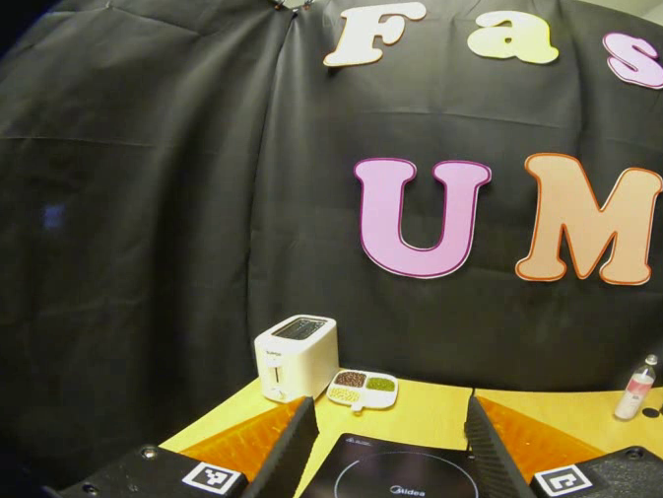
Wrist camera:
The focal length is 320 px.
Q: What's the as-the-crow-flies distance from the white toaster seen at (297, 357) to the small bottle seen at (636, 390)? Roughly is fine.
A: That's roughly 72 cm.
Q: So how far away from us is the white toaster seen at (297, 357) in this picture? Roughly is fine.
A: About 57 cm.
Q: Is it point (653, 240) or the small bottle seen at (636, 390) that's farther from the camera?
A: Point (653, 240) is the farther one.
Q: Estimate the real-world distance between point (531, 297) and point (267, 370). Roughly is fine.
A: approx 59 cm
